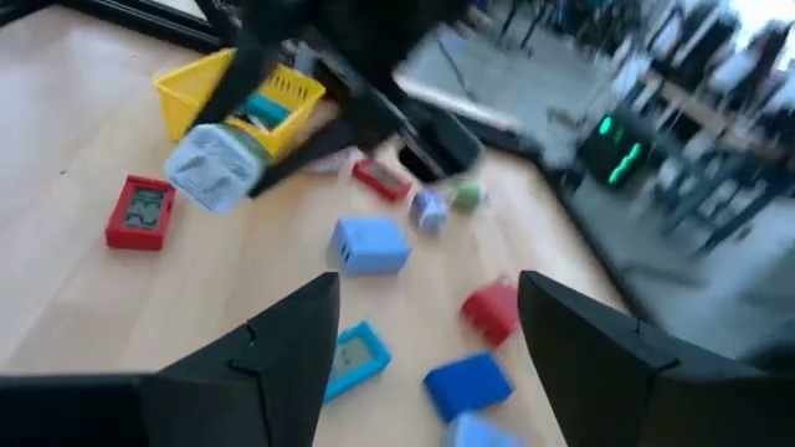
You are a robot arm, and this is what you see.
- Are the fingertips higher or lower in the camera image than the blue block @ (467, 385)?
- higher
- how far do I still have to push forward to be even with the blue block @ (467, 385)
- 5.2 inches
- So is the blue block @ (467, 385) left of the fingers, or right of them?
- right
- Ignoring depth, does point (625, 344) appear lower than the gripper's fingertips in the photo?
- yes
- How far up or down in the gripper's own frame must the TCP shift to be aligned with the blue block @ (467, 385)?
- down 6.1 inches
